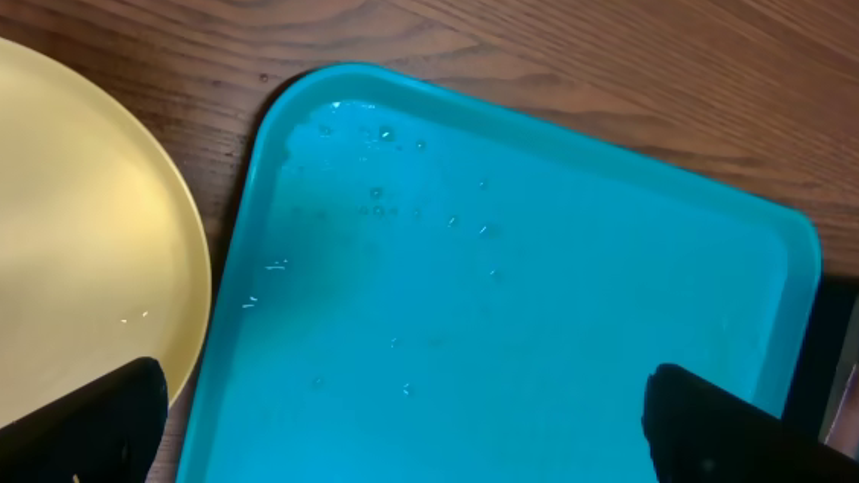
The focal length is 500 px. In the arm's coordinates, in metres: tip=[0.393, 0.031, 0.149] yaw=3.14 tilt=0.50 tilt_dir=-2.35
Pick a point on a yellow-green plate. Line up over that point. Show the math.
Yellow-green plate: pixel (40, 224)
Spot straight below the gripper: (289, 245)
Offset right in the picture ≈ -0.100 m
Offset up in the picture ≈ 0.015 m
Picture right, in the arm's axes = (cos(yaw), sin(yaw)) = (cos(3.14), sin(3.14)) = (-1.000, 0.002)
Picture up, in the arm's axes = (-sin(yaw), cos(yaw)) = (-0.002, -1.000)
Move = offset right * picture right + offset up * picture up = -0.100 * (-1.000, 0.002) + 0.015 * (-0.002, -1.000) = (0.100, -0.015) m
Goal = tip + move = (0.393, 0.031) + (0.100, -0.015) = (0.493, 0.016) m
Distance to move = sqrt(0.100^2 + (-0.015)^2) = 0.101 m
Lined up to begin with (within 0.02 m)? 0.101 >= 0.02, so no
